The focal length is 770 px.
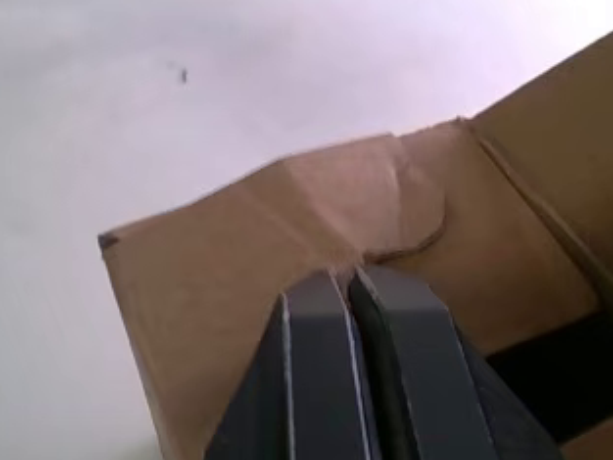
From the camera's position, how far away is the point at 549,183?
11.8 centimetres

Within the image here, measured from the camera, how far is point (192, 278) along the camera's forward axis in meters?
0.12

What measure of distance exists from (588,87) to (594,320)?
37 millimetres

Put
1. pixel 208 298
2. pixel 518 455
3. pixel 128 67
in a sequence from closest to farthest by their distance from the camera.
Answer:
pixel 518 455, pixel 208 298, pixel 128 67

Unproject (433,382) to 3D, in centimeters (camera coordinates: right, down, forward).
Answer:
(1.2, 1.4, 7.0)

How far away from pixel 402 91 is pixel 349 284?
0.14 metres

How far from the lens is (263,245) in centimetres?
11.7

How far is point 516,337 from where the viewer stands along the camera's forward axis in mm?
106

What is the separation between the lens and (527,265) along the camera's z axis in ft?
0.37

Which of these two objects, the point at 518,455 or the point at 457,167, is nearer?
the point at 518,455

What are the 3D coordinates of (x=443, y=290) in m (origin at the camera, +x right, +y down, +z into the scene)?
(0.020, 0.009, 0.111)

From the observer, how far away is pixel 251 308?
0.11 meters

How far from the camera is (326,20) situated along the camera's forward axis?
0.840 ft

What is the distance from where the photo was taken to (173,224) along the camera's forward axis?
0.12 meters

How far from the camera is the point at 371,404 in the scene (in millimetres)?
68

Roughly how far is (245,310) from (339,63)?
0.481 ft

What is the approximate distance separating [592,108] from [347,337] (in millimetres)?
65

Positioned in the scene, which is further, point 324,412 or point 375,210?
point 375,210

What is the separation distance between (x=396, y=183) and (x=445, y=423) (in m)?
0.06

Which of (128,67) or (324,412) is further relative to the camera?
(128,67)

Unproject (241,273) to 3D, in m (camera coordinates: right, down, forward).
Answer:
(-0.009, 0.006, 0.114)

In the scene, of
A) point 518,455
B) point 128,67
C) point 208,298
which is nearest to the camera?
point 518,455
